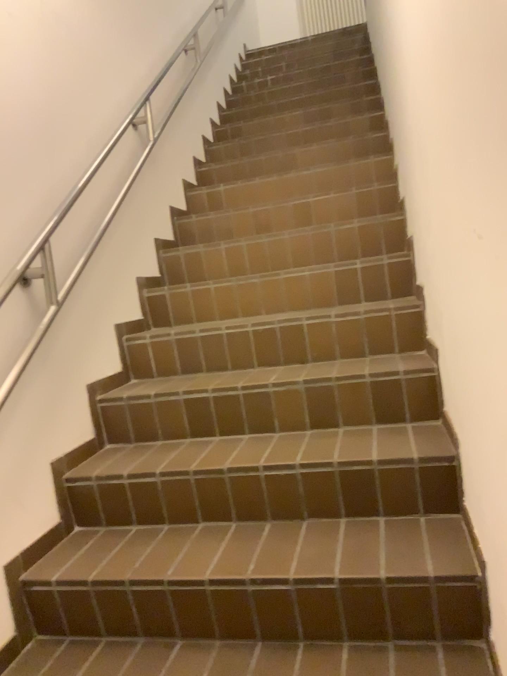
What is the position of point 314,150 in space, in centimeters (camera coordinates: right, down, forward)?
(38, -110, 345)

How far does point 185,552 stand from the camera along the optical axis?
1.52 m

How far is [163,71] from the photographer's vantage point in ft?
10.3

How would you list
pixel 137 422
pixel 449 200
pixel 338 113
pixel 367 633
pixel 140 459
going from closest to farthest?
pixel 449 200
pixel 367 633
pixel 140 459
pixel 137 422
pixel 338 113

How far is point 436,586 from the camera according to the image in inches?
50.1

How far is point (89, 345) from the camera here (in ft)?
6.65

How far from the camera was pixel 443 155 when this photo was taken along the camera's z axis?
115cm

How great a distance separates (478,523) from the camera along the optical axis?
1.17 meters

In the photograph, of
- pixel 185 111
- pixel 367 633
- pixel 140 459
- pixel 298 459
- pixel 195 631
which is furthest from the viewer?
pixel 185 111

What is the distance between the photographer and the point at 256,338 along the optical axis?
7.10ft

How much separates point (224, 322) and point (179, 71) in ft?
6.32

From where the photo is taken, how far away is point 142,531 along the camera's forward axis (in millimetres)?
1677

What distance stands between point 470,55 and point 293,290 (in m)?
1.64

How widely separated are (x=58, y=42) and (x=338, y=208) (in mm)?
1428

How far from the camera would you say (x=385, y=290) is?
2236mm

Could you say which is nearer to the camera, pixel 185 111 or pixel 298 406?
pixel 298 406

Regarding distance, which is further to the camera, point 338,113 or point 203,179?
point 338,113

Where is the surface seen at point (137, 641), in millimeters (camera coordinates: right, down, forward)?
(-297, 804, 1464)

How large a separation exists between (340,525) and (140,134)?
79.2 inches

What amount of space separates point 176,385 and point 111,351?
13.6 inches

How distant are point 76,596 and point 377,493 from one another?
2.80 ft

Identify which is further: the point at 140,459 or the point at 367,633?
the point at 140,459

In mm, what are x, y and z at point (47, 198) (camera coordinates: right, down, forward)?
(-675, -437, 1868)
